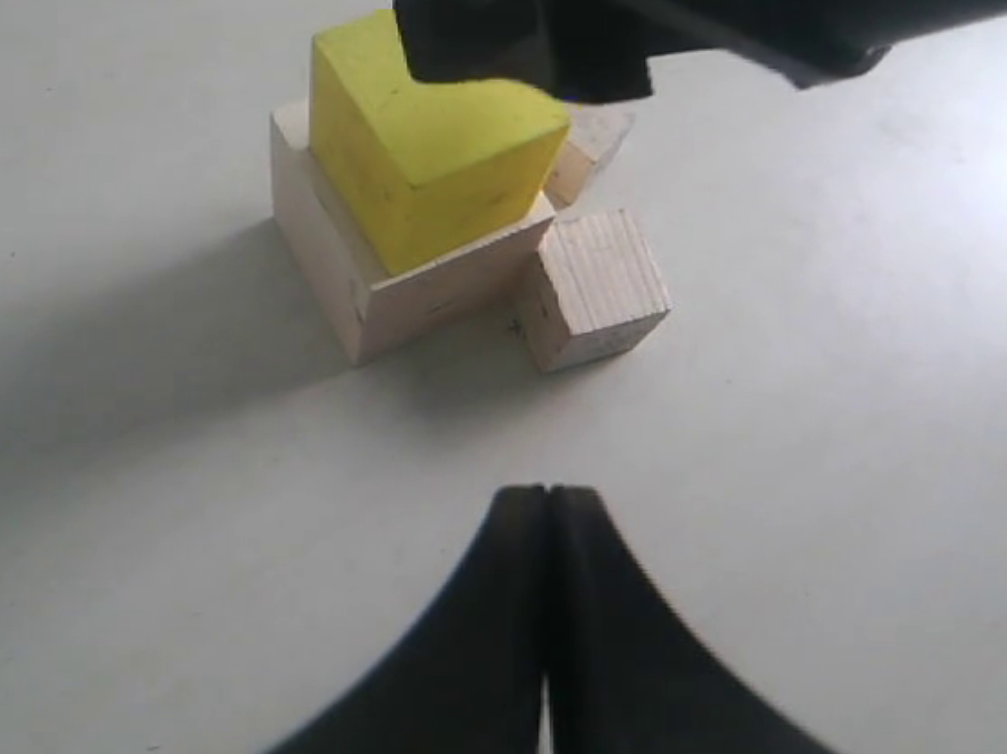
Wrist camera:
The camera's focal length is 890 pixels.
If the arm picks up the yellow cube seen at [434, 167] and sets it down on the small pale wooden cube seen at [592, 297], is its sideways motion in the image rightward?
1: no 2: yes
2: yes
If a sheet slid horizontally across the camera's lens and covered the small pale wooden cube seen at [592, 297] before the yellow cube seen at [434, 167], which side did it come in from, right or left?
1: left 2: right
2: right
